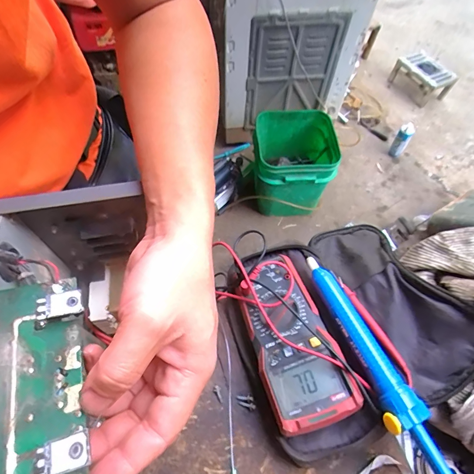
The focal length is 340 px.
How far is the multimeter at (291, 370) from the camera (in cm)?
37.6
